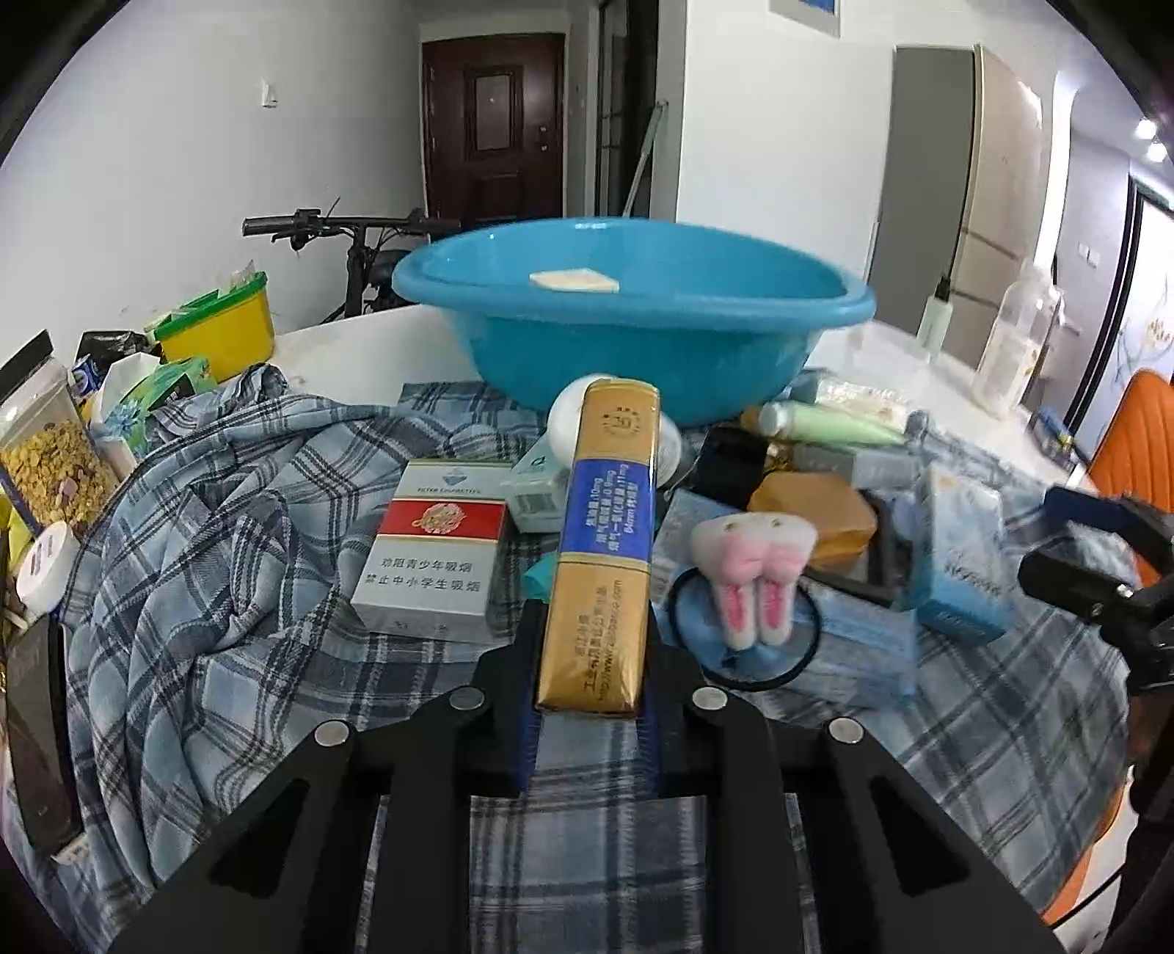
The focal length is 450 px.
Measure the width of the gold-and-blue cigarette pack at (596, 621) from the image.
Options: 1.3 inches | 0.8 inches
0.8 inches

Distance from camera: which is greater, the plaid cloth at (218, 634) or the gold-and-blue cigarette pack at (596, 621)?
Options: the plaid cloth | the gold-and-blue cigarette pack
the plaid cloth

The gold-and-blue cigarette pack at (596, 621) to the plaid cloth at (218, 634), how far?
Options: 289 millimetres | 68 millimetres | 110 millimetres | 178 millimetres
178 millimetres

